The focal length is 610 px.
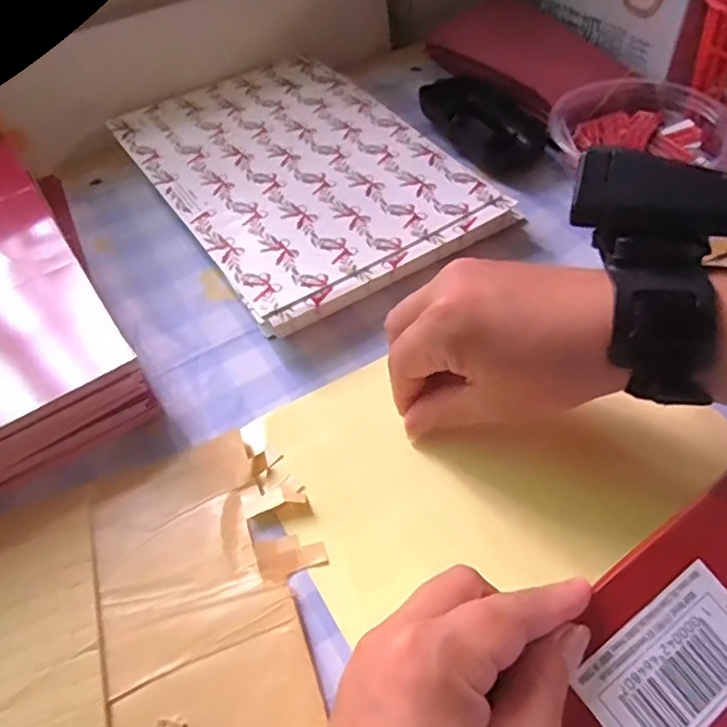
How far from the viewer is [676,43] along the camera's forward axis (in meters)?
0.451

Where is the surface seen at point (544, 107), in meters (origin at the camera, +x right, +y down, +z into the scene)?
(0.130, -0.184, 0.439)

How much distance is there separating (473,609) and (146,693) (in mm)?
141

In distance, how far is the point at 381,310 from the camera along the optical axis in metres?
0.369

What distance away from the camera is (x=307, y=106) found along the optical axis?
47.3 cm

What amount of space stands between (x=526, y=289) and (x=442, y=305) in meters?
0.034

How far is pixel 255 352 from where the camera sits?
0.356 metres

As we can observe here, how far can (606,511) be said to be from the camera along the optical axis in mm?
284

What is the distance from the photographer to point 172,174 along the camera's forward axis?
428 millimetres

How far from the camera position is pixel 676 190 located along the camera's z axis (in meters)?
0.239

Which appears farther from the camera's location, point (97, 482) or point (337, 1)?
point (337, 1)

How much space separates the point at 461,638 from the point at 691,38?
0.456 metres

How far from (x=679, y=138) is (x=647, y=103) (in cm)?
3.4

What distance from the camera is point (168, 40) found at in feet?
1.676

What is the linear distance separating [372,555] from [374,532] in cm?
1.1

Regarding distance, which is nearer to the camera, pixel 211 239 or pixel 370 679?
pixel 370 679

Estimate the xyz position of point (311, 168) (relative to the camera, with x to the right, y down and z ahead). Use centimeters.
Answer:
(-3.5, -13.4, 42.1)

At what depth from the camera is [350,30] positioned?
55.7 cm

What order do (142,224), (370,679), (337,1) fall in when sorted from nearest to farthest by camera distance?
(370,679) < (142,224) < (337,1)

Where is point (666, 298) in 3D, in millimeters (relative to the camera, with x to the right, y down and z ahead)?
(112, -24, 228)

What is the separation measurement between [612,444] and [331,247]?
0.628 ft

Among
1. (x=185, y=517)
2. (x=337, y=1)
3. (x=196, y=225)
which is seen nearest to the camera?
(x=185, y=517)

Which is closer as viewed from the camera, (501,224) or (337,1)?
(501,224)
